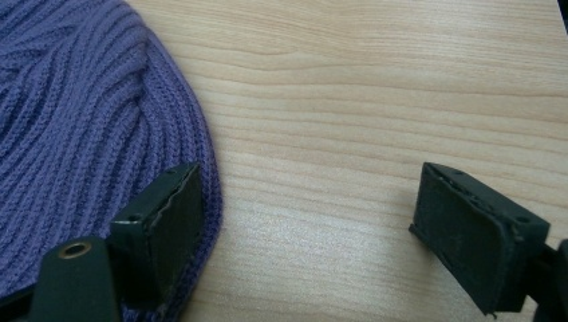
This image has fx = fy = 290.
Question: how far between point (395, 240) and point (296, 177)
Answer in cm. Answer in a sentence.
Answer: They're about 4.1 centimeters apart.

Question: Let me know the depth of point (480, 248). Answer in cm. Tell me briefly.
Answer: 6.4 centimeters from the camera.

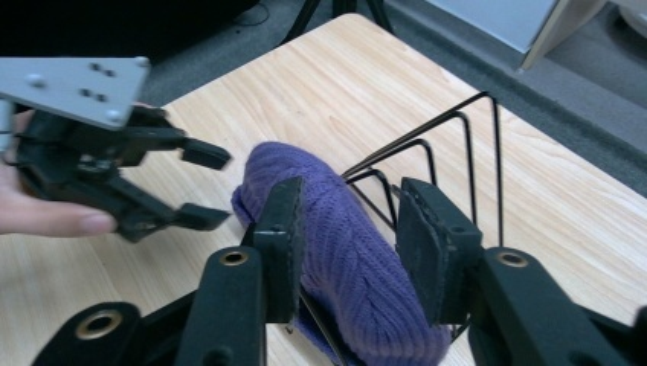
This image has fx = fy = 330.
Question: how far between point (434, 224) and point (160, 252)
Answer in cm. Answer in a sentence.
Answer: They're about 32.6 centimeters apart.

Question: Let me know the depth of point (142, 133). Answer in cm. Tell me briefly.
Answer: 24.7 centimeters from the camera.

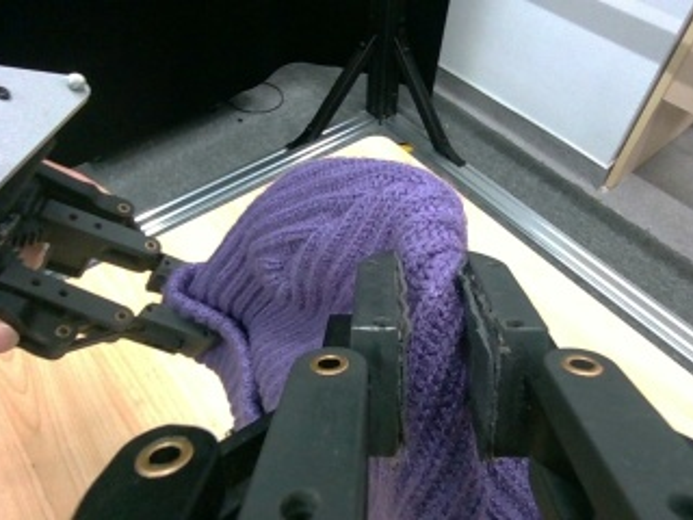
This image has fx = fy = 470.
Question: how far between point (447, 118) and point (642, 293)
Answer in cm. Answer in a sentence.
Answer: They're about 86.7 centimeters apart.

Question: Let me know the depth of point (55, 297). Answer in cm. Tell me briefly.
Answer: 19.5 centimeters from the camera.

